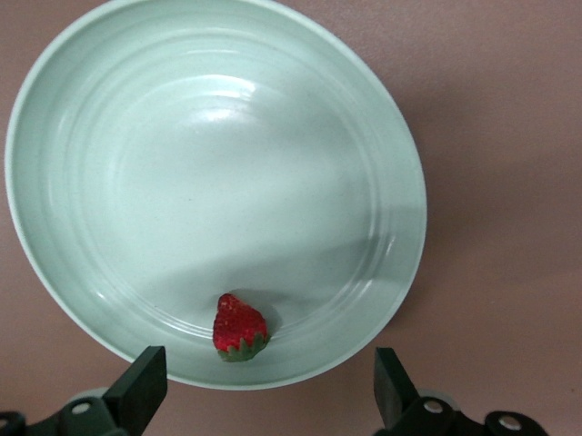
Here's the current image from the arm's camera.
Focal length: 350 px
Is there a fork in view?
No, there's no fork.
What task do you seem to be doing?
I seem to be either picking up a strawberry from a plate or placing it there.
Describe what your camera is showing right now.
A red strawberry with green leaves sits near the edge of a round pale green plate on a brownish surface, with two dark gripper fingers at the bottom of the view.
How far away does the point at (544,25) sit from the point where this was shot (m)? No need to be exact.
approx. 0.15 m
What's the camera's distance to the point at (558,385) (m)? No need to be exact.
approx. 0.21 m
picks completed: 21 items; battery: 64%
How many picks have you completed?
21 items.
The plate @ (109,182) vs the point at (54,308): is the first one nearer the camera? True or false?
true
